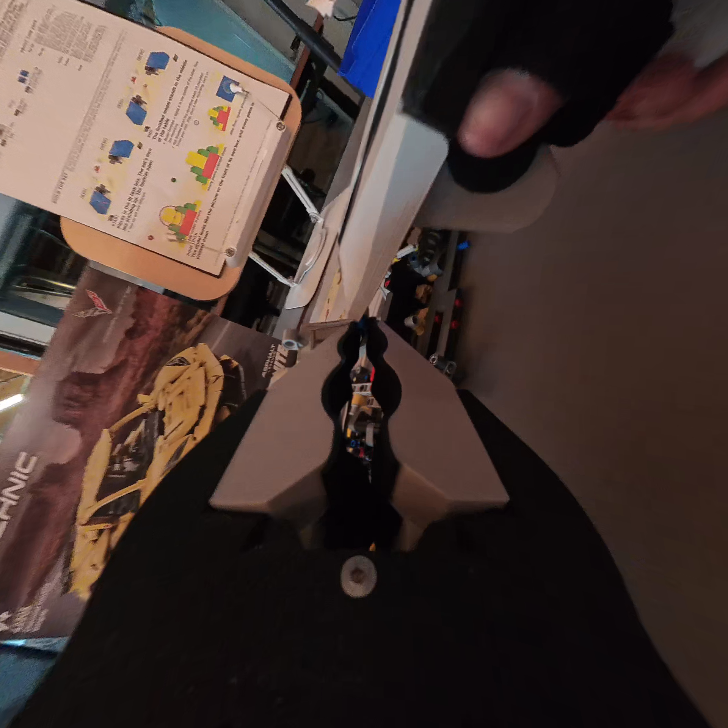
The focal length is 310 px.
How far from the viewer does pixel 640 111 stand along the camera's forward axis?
0.097 m

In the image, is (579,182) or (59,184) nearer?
(579,182)

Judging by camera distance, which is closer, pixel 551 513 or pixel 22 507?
pixel 551 513

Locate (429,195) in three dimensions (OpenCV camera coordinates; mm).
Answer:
(20, -51, 92)

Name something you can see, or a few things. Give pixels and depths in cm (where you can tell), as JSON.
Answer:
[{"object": "stand", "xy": [308, 262], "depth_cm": 55.5}, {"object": "small flat grey Lego panel", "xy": [325, 333]}]

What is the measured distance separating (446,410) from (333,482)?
3.9 centimetres

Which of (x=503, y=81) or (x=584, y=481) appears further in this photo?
(x=584, y=481)

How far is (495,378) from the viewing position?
0.167 metres

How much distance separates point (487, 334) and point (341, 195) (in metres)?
0.485

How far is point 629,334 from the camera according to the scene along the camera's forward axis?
123mm

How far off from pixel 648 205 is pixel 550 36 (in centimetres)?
11.0

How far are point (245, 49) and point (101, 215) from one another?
4700 millimetres

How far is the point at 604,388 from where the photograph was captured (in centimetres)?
12.4

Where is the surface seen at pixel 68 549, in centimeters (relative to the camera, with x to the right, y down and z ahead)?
(-31.3, 19.7, 32.3)

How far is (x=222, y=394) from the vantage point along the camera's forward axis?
40.3cm

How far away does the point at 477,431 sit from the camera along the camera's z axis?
8.2 centimetres

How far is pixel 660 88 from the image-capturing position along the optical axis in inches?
3.56

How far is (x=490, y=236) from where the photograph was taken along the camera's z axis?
20.7 cm
